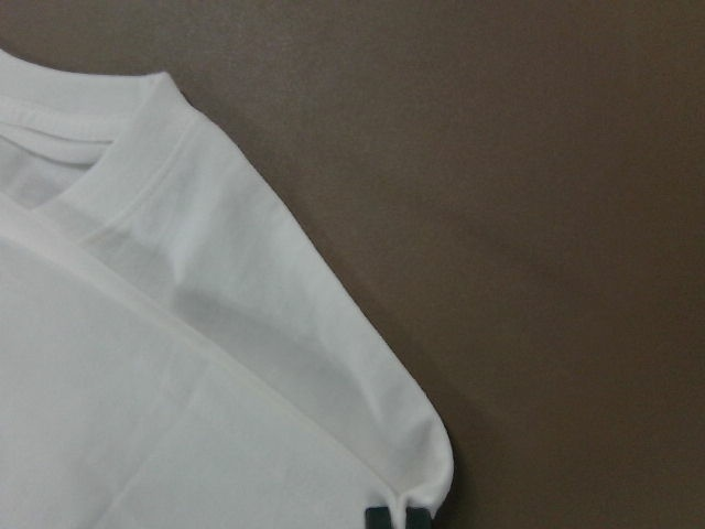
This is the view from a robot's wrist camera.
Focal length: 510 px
Can you tell how far the shirt at (x=165, y=363) is from the camera in cm? Tell me briefly. Relative to the camera, the shirt at (x=165, y=363) sits at a depth of 18.1 centimetres.
Please tell me the depth of the surface at (x=152, y=191) as seen from the camera. I need it in cm. Tell me briefly. In this image, the depth of the surface at (x=152, y=191) is roughly 18.6 centimetres.
Between the shirt at (x=165, y=363) and the surface at (x=152, y=191), how far is it in cm? Tell me briefly. The 3D distance between the surface at (x=152, y=191) and the shirt at (x=165, y=363) comes to 6.2 centimetres.
distance from camera to the surface at (x=559, y=97) in cm? Tell me briefly. The estimated depth of the surface at (x=559, y=97) from the camera is 17.1 centimetres.
